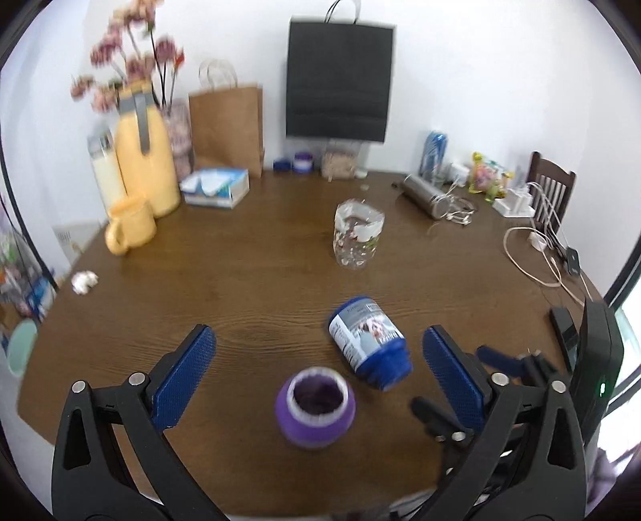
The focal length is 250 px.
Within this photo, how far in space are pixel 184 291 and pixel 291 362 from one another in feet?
0.632

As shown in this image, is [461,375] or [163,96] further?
[163,96]

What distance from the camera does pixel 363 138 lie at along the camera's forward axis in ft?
1.840

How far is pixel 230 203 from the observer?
0.506 meters

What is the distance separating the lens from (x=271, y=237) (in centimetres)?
44.0

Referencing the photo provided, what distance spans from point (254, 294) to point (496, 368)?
309 millimetres

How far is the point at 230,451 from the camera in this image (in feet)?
0.574

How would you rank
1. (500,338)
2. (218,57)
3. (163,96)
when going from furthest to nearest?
(218,57)
(163,96)
(500,338)

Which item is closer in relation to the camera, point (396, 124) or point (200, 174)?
point (200, 174)

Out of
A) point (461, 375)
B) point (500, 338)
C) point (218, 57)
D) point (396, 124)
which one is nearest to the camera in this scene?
point (461, 375)

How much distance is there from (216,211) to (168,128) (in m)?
0.275

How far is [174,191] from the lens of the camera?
492mm

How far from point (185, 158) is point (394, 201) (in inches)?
23.15

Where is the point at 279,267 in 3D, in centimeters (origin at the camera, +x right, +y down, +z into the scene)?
(-6.1, 1.8, 38.3)

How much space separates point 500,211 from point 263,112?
30.79 inches

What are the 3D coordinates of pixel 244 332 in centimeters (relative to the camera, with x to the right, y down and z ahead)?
(-9.2, 9.6, 28.7)

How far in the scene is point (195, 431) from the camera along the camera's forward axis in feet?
0.603

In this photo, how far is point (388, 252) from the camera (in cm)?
43.0

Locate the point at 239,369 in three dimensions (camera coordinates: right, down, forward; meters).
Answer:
(-0.089, 0.129, 0.249)

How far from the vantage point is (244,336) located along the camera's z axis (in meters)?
0.283

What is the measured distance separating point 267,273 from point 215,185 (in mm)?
247

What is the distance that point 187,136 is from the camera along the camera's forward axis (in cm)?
55.9

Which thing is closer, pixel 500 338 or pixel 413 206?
pixel 500 338
